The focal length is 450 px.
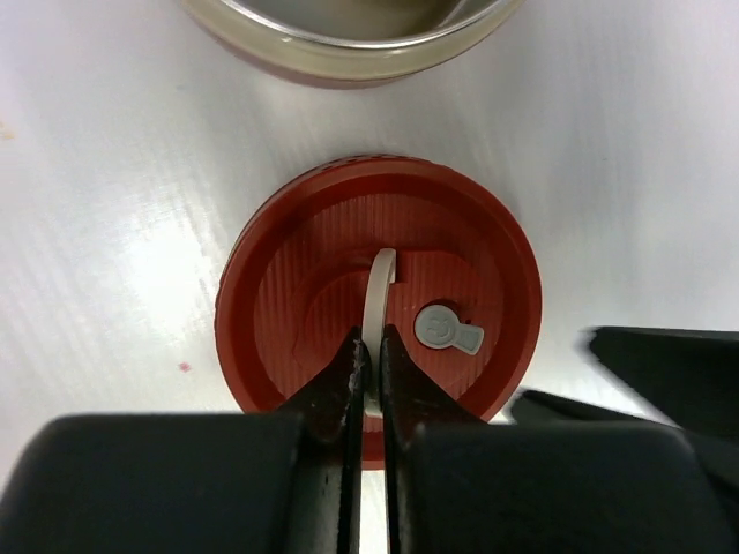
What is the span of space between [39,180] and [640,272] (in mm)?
226

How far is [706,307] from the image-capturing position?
0.666 feet

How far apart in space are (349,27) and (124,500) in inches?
5.92

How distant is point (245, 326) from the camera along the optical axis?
15.3 cm

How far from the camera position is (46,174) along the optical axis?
0.462 ft

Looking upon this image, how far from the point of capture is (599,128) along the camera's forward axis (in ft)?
0.561

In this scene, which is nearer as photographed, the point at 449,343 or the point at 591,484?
the point at 591,484

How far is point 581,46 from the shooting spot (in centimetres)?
16.1

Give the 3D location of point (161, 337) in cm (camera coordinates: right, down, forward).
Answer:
(-7.7, 2.1, 16.1)

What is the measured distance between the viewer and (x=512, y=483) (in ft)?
0.103

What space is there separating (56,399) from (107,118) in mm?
100

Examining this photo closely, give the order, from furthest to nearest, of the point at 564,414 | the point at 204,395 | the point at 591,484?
the point at 204,395 > the point at 564,414 > the point at 591,484

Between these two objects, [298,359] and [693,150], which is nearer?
[298,359]

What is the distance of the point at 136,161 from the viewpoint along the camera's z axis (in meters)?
0.145

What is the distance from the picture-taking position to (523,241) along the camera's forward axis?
0.520ft

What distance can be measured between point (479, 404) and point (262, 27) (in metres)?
0.141

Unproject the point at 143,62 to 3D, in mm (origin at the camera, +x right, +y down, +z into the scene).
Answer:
(-71, -66, 138)

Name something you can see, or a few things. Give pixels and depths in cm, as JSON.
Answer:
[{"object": "open lunch box", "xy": [346, 52], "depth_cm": 9.8}]
